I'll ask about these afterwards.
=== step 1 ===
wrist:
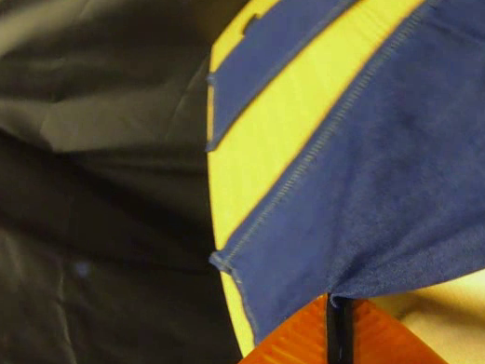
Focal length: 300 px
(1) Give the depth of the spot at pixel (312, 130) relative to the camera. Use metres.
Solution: 0.240 metres.
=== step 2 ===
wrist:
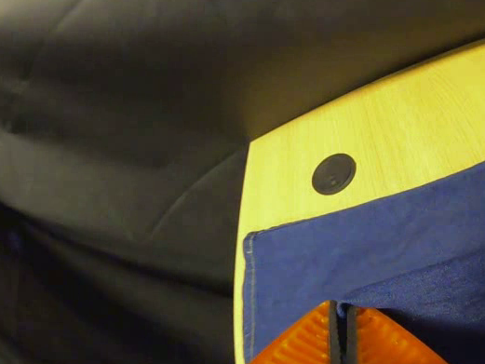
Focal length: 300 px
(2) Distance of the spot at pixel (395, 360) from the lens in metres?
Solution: 0.069 metres.
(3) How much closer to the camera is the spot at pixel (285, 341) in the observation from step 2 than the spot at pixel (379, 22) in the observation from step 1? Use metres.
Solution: 0.108 metres.
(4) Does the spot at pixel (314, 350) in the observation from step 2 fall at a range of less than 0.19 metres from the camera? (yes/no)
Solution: Yes.
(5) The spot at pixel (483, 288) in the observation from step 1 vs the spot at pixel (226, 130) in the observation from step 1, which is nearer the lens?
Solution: The spot at pixel (483, 288) in the observation from step 1.
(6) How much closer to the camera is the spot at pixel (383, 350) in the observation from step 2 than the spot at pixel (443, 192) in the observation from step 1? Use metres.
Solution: 0.046 metres.
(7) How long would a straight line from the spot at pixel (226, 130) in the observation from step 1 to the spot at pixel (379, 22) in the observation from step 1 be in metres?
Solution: 0.255 metres.
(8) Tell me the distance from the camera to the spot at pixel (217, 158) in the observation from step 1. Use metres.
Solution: 0.419 metres.
